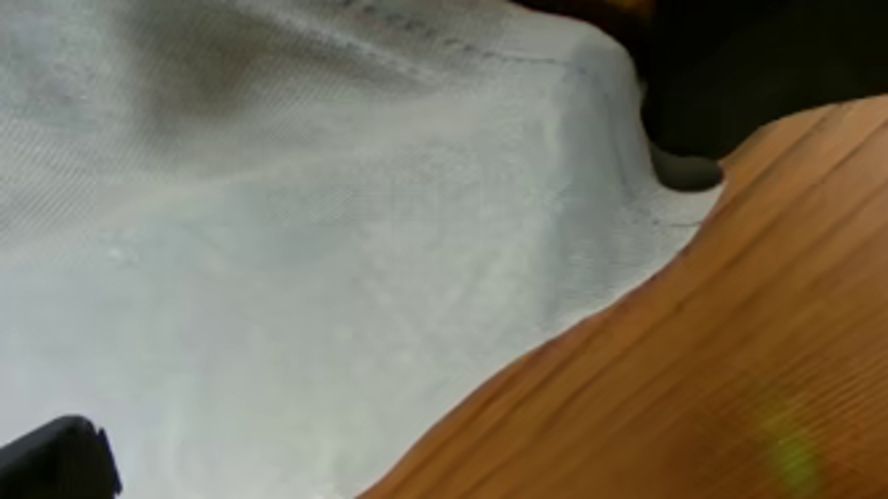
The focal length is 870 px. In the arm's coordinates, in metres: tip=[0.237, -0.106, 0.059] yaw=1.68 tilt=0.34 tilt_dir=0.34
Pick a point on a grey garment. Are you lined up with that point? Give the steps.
Grey garment: at (140, 166)
Spot straight below the gripper: (485, 84)
Gap right in the picture ≈ -0.060 m
Gap up in the picture ≈ -0.016 m
Picture right, in the arm's axes = (cos(yaw), sin(yaw)) = (cos(1.68), sin(1.68)) = (-0.109, 0.994)
Picture up, in the arm's axes = (-sin(yaw), cos(yaw)) = (-0.994, -0.109)
Move = gap right × picture right + gap up × picture up = -0.060 × (-0.109, 0.994) + (-0.016) × (-0.994, -0.109) = (0.022, -0.058) m
Target = tip + move = (0.237, -0.106) + (0.022, -0.058) = (0.259, -0.164) m
Distance to move = √(0.022² + (-0.058)²) = 0.062 m
Lined up (within 0.02 m)? 0.062 ≥ 0.02, so no
